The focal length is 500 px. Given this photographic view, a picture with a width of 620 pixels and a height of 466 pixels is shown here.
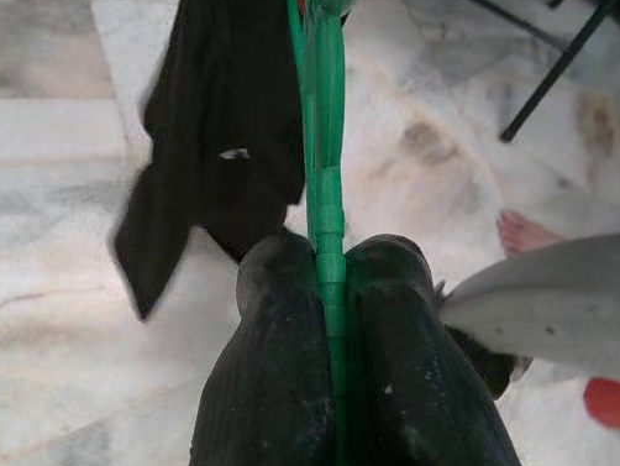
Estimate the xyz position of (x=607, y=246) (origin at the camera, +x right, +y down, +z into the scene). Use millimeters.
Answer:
(174, 8, 296)

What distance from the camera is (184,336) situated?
71.1 centimetres

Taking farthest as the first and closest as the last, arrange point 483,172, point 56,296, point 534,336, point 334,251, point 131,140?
point 483,172
point 131,140
point 56,296
point 534,336
point 334,251

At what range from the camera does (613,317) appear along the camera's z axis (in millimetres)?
279

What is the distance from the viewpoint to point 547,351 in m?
0.334

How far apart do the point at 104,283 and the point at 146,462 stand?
254mm

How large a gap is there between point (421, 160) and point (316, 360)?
0.888m

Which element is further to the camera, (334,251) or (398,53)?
(398,53)

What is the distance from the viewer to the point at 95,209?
0.733m

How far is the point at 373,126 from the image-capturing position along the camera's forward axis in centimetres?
91.4

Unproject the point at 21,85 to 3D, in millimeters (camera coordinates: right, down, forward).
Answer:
(-469, -239, 780)

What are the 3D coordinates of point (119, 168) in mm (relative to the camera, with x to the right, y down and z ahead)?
(-301, -101, 767)

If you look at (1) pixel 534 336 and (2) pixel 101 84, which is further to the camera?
(2) pixel 101 84

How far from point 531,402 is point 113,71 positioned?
89.3 centimetres

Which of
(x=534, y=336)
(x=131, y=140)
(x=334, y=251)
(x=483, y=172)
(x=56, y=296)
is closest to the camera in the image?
(x=334, y=251)

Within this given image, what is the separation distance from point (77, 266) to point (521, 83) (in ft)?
3.009

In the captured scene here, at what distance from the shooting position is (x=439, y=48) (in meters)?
1.018

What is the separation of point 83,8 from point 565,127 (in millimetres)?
952

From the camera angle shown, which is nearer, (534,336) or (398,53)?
(534,336)

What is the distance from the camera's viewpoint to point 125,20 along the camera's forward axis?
87.3 cm

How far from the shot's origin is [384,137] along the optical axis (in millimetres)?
911

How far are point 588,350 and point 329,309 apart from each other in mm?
286

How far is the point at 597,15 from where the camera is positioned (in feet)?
2.699
